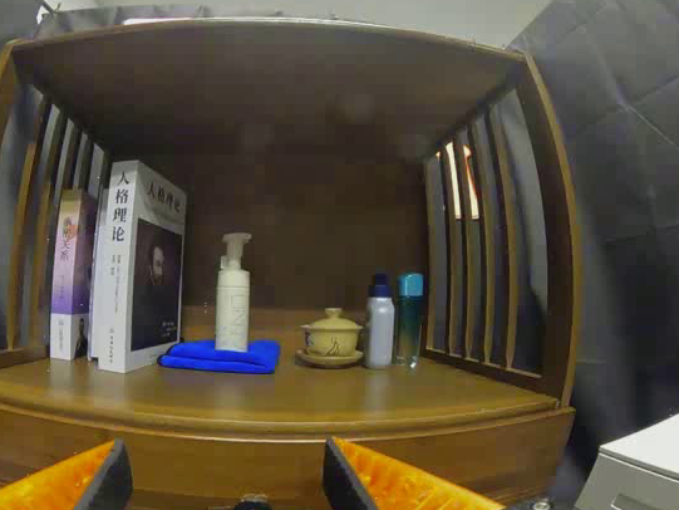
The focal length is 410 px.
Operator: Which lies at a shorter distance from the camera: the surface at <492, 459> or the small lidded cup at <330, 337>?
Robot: the surface at <492, 459>
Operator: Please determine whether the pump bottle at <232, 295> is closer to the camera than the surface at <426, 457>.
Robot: no
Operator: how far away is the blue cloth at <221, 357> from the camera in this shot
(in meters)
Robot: about 0.447 m
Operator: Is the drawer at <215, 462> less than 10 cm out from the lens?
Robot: no
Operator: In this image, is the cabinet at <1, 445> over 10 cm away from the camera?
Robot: yes
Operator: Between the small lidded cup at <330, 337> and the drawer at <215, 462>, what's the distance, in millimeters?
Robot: about 278 mm
